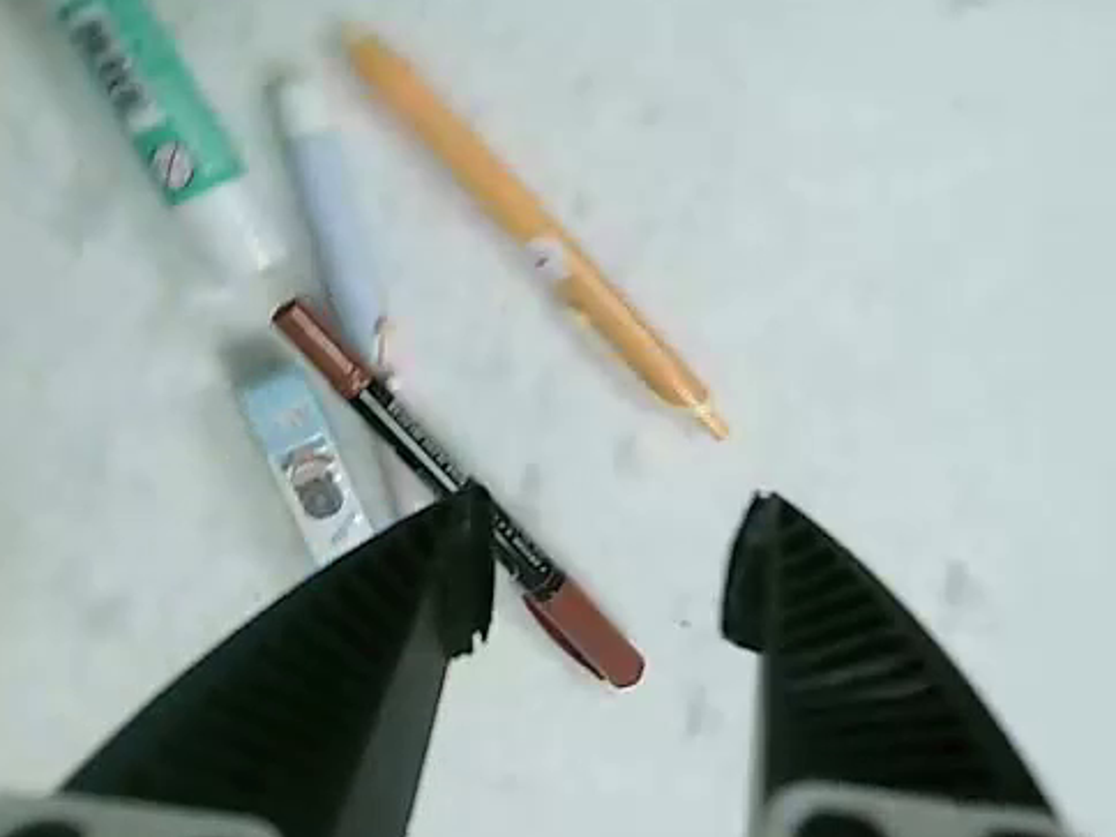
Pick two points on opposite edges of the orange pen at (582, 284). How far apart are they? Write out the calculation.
Physical size ~ 15.5 cm
Edges: (344, 29), (725, 437)
Size in the image = sqrt((725 - 344)**2 + (437 - 29)**2) = 558 px
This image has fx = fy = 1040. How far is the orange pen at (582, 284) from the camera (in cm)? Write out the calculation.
Depth = focal length * physical size / size in the image = 1040 * 15.5 / 558 = 28.9 cm
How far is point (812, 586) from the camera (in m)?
0.117
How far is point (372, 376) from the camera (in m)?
0.270
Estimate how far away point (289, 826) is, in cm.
8.0
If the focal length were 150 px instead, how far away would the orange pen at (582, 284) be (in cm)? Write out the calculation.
Depth = focal length * physical size / size in the image = 150 * 15.5 / 558 = 4.2 cm
